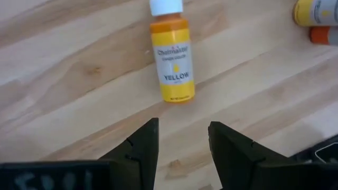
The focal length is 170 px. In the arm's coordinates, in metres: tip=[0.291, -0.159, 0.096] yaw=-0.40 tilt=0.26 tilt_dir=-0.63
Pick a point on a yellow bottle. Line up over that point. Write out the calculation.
Yellow bottle: pixel (172, 62)
Spot straight below the gripper: (166, 93)
Error right in the image ≈ 0.005 m
Error up in the image ≈ 0.028 m
Image right, in the arm's axes = (cos(yaw), sin(yaw)) = (cos(-0.40), sin(-0.40)) = (0.921, -0.389)
Image up, in the arm's axes = (-sin(yaw), cos(yaw)) = (0.389, 0.921)
Move = error right * image right + error up * image up = 0.005 * (0.921, -0.389) + 0.028 * (0.389, 0.921) = (0.015, 0.024) m
Target = tip + move = (0.291, -0.159) + (0.015, 0.024) = (0.306, -0.135) m
Length of the move = sqrt(0.015^2 + 0.024^2) = 0.028 m
Lined up before moving (within 0.02 m)? 0.028 >= 0.02, so no
